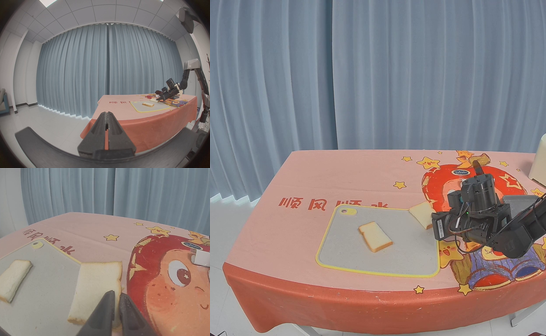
**Question:** Need depth of the surface at (65, 234) from the camera. Use cm. No need to be exact.
**Answer:** 25 centimeters

**Question:** What's the z-distance of the surface at (202, 224) from the camera, in cm? No need to be exact.
**Answer:** 52 centimeters

**Question:** How far is the surface at (120, 260) from where the picture was taken, in cm? No need to be exact.
**Answer:** 15 centimeters

**Question:** How far from the surface at (120, 260) is the surface at (104, 171), in cm? No need to be exact.
**Answer:** 99 centimeters

**Question:** Is the gap between the camera and the surface at (152, 271) smaller than 30 centimeters? Reply YES or NO.
**Answer:** YES

